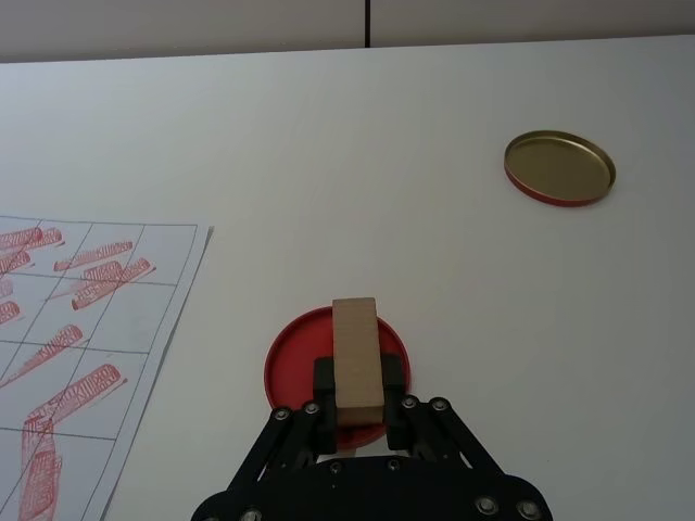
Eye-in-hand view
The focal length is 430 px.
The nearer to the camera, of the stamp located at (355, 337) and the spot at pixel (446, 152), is the stamp located at (355, 337).
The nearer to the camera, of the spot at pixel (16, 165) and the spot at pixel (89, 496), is the spot at pixel (89, 496).
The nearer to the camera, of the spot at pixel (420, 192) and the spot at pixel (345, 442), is the spot at pixel (345, 442).
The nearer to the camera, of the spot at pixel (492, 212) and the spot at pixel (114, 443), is the spot at pixel (114, 443).
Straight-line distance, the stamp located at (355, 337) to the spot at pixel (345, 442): 4.2 cm.
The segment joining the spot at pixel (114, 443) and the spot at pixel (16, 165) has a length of 21.4 cm.
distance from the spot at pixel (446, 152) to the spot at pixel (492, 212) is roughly 5.7 cm
